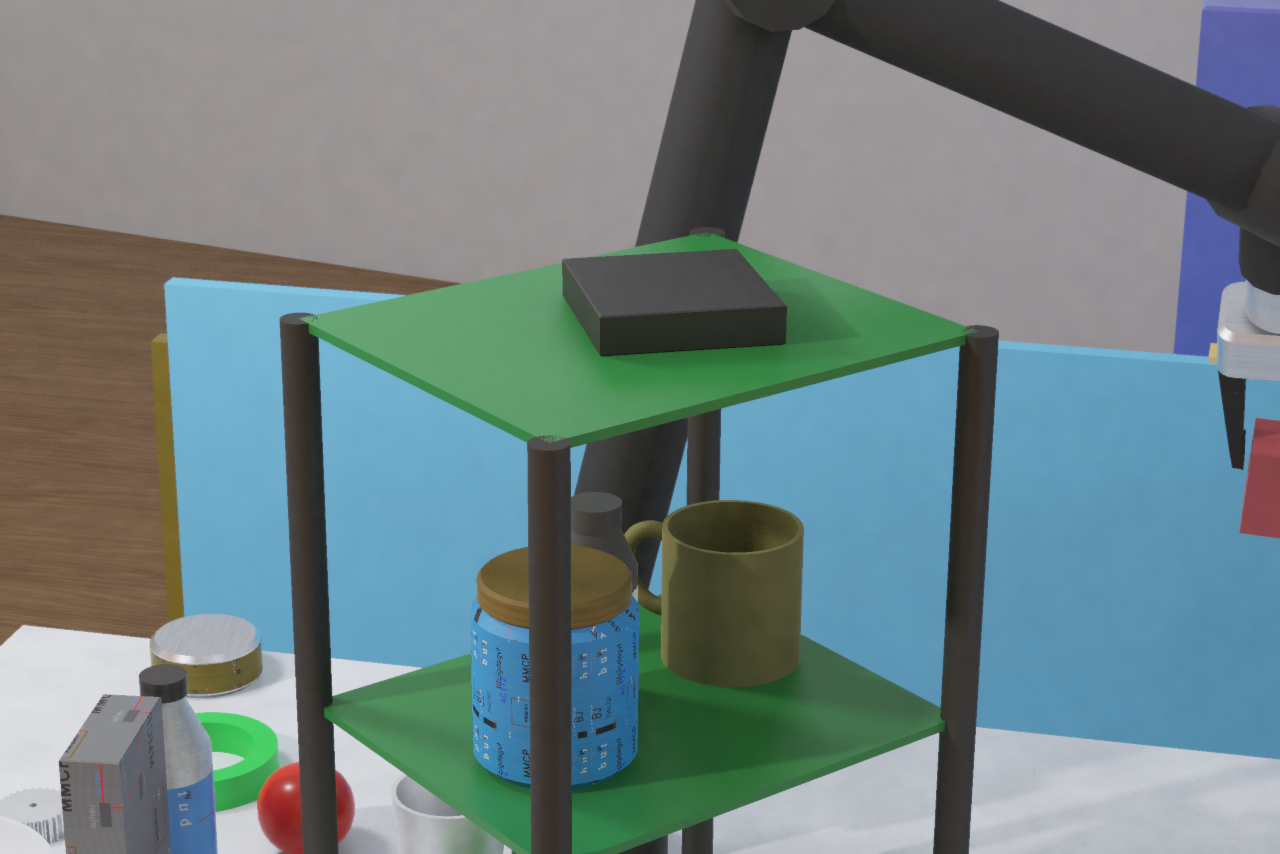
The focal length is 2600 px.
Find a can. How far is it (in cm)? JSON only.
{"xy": [210, 652], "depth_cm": 197.3}
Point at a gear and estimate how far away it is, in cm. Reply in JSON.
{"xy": [36, 811], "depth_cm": 177.6}
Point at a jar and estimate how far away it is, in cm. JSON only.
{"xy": [591, 667], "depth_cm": 134.0}
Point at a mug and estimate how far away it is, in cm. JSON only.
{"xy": [727, 593], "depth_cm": 146.2}
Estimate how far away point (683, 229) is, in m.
1.59
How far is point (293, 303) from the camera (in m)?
2.34
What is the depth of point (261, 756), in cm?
184.1
